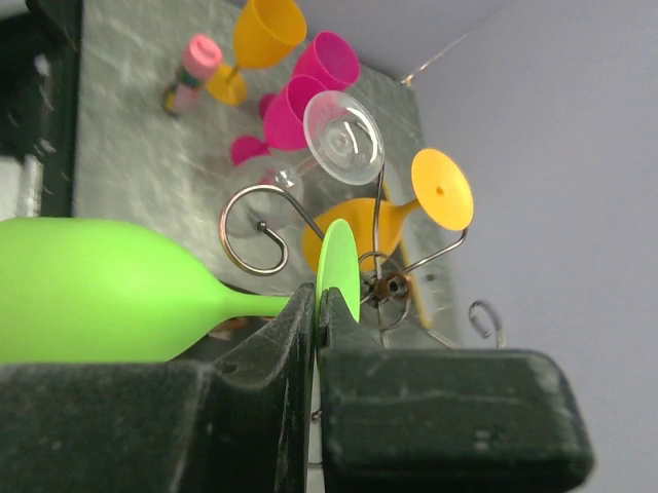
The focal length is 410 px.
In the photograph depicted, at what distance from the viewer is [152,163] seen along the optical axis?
0.536 m

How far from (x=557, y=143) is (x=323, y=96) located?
62.0 centimetres

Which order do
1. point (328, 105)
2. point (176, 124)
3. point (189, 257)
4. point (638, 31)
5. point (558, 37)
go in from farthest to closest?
point (558, 37)
point (638, 31)
point (176, 124)
point (328, 105)
point (189, 257)

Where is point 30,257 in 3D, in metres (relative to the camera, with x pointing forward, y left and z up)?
(0.171, 0.131, -0.006)

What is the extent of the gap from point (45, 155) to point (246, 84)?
1.056 ft

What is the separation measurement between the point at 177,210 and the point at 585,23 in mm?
751

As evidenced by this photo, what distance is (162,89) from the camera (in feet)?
1.877

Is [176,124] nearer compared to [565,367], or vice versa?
[176,124]

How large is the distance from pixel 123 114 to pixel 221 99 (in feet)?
0.500

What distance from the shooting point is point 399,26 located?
2.759 ft

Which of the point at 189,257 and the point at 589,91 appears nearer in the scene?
the point at 189,257

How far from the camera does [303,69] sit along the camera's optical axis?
57.3cm

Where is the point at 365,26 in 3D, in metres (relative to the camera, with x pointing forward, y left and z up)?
(0.828, -0.059, 0.449)

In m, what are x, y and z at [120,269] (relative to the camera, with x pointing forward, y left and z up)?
(0.172, 0.092, -0.011)

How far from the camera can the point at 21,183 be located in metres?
0.437

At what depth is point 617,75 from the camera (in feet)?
2.163

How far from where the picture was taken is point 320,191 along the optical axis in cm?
71.2

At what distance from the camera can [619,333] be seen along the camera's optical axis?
63.6cm

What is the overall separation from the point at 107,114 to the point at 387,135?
1.801 feet

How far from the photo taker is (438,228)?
0.910 meters

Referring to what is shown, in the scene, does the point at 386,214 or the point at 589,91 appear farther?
the point at 589,91

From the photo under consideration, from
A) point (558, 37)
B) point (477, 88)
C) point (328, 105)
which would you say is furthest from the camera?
point (477, 88)

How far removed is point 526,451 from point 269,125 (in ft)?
1.774
